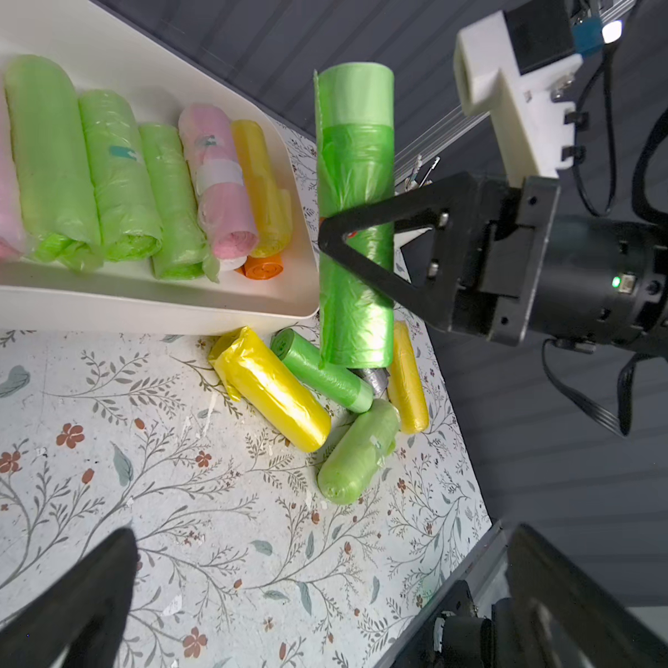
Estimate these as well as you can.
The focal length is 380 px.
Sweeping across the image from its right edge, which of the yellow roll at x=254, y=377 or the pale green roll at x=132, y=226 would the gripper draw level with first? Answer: The yellow roll.
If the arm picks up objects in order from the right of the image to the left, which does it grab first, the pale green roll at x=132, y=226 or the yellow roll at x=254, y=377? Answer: The yellow roll.
